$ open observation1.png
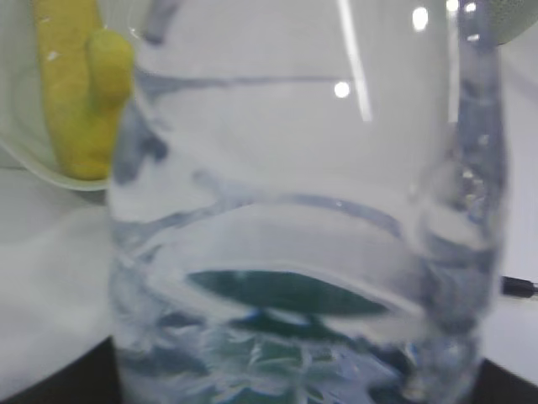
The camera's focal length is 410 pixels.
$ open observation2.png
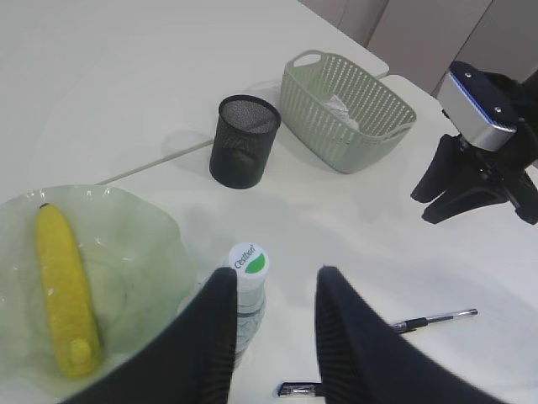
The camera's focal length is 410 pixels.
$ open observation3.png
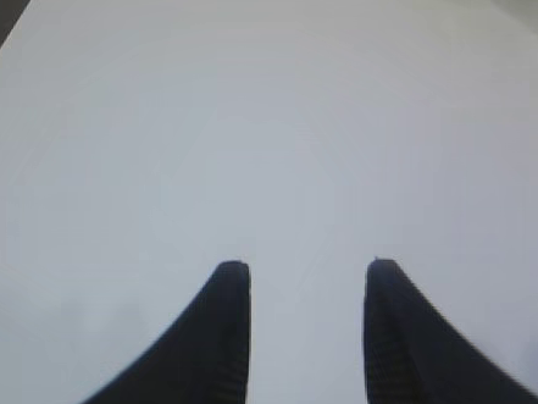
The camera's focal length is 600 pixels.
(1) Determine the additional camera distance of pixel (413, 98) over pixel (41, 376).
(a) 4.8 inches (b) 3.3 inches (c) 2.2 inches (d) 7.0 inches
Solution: (b) 3.3 inches
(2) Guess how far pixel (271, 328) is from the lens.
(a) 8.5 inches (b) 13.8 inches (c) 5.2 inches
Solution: (b) 13.8 inches
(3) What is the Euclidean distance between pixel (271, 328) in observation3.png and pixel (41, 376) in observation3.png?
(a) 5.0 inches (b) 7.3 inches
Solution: (a) 5.0 inches
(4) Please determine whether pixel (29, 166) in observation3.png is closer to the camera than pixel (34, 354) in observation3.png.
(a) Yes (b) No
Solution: (b) No
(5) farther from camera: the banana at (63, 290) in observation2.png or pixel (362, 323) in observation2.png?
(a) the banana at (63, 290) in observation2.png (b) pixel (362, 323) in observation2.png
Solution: (a) the banana at (63, 290) in observation2.png
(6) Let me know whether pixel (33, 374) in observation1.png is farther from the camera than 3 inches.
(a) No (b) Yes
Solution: (b) Yes
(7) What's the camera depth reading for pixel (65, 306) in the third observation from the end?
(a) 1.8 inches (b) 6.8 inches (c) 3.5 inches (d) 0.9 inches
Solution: (b) 6.8 inches
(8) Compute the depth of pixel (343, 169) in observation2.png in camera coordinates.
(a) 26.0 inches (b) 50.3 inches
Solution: (a) 26.0 inches
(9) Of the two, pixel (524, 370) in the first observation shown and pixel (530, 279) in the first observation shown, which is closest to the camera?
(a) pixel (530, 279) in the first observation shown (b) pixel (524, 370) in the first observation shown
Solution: (b) pixel (524, 370) in the first observation shown
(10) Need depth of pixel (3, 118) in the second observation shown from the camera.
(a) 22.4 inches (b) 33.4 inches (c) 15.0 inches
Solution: (a) 22.4 inches
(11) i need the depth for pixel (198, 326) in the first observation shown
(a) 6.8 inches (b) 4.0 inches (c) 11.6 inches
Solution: (b) 4.0 inches
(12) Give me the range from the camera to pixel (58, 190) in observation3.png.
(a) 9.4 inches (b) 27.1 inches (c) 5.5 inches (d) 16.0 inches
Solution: (d) 16.0 inches
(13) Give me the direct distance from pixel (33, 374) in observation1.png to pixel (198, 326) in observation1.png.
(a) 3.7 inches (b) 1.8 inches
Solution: (a) 3.7 inches
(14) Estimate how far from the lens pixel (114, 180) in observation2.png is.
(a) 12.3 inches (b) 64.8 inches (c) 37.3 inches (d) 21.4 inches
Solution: (d) 21.4 inches
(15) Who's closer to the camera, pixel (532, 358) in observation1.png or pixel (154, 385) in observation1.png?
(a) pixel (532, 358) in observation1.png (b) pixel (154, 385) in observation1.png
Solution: (b) pixel (154, 385) in observation1.png
